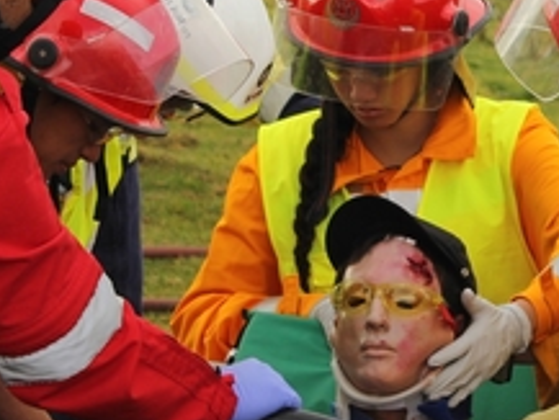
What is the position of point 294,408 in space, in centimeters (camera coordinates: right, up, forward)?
(2, -31, 324)

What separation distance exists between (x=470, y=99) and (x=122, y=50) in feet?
3.67

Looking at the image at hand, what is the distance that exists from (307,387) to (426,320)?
0.31m

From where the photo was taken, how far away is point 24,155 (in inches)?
110

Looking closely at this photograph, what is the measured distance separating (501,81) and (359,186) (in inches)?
371

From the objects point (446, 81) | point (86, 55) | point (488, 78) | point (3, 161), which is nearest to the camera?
point (3, 161)

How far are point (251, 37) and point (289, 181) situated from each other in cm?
39

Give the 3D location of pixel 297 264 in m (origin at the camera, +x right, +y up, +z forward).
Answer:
(0.04, -0.12, 4.53)

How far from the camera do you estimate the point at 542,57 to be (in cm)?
435

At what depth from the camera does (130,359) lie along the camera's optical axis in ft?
9.70

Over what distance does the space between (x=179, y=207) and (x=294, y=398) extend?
686cm

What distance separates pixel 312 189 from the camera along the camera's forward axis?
14.8ft

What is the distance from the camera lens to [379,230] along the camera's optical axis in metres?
4.09

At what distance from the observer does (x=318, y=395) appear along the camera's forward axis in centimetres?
417

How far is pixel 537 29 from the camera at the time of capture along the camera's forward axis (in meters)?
4.33

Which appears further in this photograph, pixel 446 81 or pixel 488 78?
pixel 488 78

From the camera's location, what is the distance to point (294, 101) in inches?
216

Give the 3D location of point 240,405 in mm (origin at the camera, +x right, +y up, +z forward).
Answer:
(-58, -297, 3153)

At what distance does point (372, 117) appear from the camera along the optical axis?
173 inches

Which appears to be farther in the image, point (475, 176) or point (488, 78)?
point (488, 78)

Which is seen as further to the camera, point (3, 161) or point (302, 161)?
point (302, 161)

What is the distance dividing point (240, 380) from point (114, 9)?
0.84 m

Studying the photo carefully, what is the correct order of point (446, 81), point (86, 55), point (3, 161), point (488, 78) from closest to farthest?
point (3, 161)
point (86, 55)
point (446, 81)
point (488, 78)
